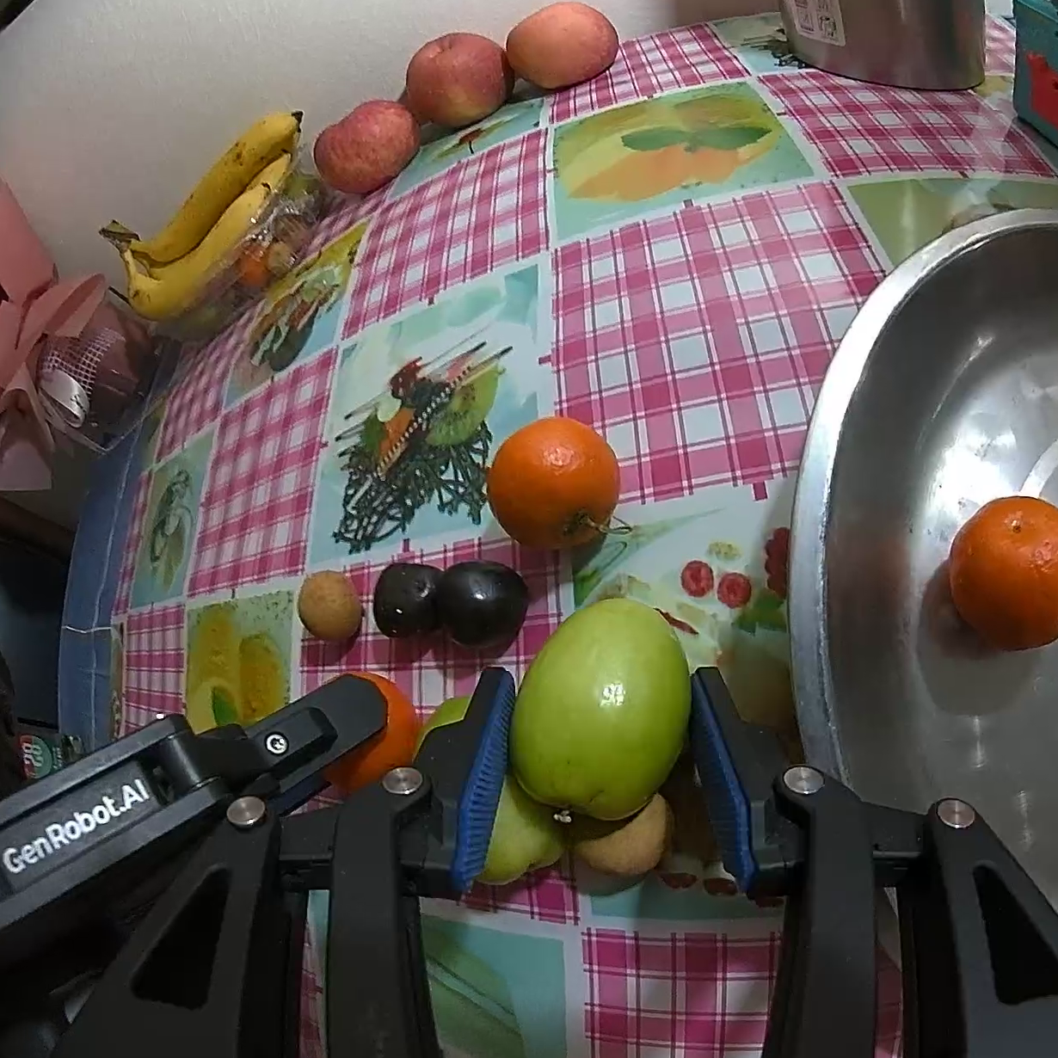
1. If a person looks straight into the lens, is the green apple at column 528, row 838 on their left side relative to the small tan fruit at column 328, row 601?
yes
2. If the camera pans right, will the small tan fruit at column 328, row 601 drift toward the middle of the frame?
no
3. If the camera's view of one object were obstructed by the other after lining them up, which would be getting obstructed, the green apple or the small tan fruit at column 328, row 601?
the small tan fruit
4. Suppose a sound pulse were emitted from the camera. Which would it hit later, the green apple or the small tan fruit at column 328, row 601?
the small tan fruit
5. Which of the small tan fruit at column 328, row 601 or the green apple leaves more empty space between itself and the bottom of the image?
the small tan fruit
